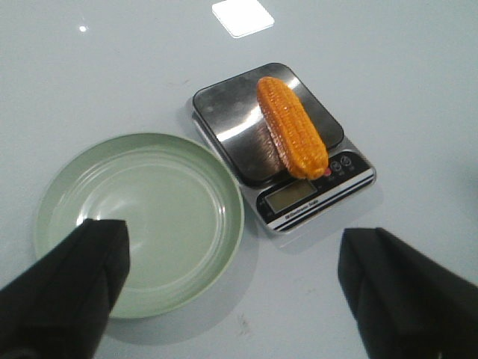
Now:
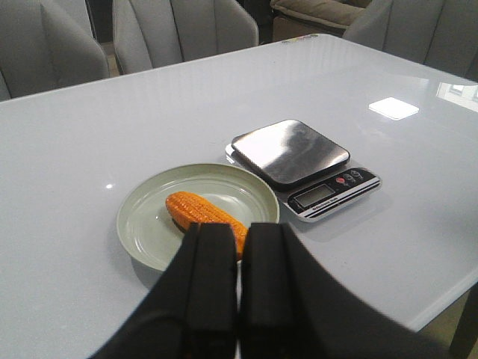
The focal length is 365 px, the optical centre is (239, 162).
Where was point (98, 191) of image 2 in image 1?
[15, 158]
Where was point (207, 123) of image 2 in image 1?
[167, 45]
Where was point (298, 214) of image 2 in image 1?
[267, 224]
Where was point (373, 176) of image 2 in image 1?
[368, 166]
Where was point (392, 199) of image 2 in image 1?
[383, 193]
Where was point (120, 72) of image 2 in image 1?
out of view
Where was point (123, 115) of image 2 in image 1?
[53, 21]
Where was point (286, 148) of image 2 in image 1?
[264, 115]
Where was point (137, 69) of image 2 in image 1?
out of view
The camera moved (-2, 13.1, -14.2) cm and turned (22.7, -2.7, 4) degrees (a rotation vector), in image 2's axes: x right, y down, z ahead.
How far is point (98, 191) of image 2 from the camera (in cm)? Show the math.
Match in image 1: (15, 158)
Lens distortion: small
Without the rotation = (15, 158) rotated by (-22.7, 2.7, -4) degrees = (26, 325)
Disparity in y = 325 - 191 = 134 px
Pixels from centre = 325 - 162 = 163 px
Depth = (focal length × move down - pixels from centre × move ahead) / disparity = (365 × 13.1 - 163 × (-14.2)) / 134 = (4781.5 - (-2314.6)) / 134 = 7096.1 / 134 = 53.0 cm
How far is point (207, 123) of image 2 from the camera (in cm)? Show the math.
Match in image 1: (167, 45)
Lens distortion: small
Without the rotation = (167, 45) rotated by (-22.7, 2.7, -4) degrees = (185, 198)
Disparity in y = 198 - 123 = 75 px
Pixels from centre = 198 - 162 = 36 px
Depth = (focal length × move down - pixels from centre × move ahead) / disparity = (365 × 13.1 - 36 × (-14.2)) / 75 = (4781.5 - (-511.2)) / 75 = 5292.7 / 75 = 70.6 cm
